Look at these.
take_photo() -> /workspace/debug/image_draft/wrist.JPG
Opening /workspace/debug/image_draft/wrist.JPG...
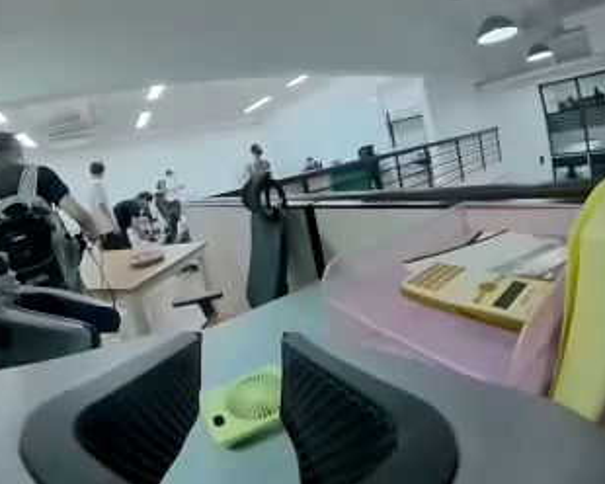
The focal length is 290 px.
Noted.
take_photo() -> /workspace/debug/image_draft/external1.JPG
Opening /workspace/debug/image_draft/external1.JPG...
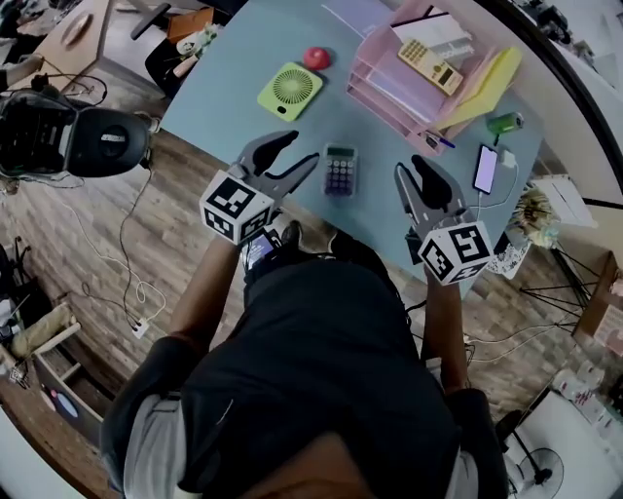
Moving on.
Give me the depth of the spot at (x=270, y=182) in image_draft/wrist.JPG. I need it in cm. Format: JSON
{"answer_cm": 101.2}

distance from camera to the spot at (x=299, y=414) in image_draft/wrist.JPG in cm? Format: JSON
{"answer_cm": 10.4}

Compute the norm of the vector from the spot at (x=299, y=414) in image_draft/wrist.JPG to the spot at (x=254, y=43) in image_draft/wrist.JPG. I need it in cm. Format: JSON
{"answer_cm": 330.8}

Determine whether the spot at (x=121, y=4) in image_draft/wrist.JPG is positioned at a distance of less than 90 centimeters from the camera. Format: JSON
{"answer": false}

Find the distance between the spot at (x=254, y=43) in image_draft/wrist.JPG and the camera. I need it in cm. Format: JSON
{"answer_cm": 260.3}

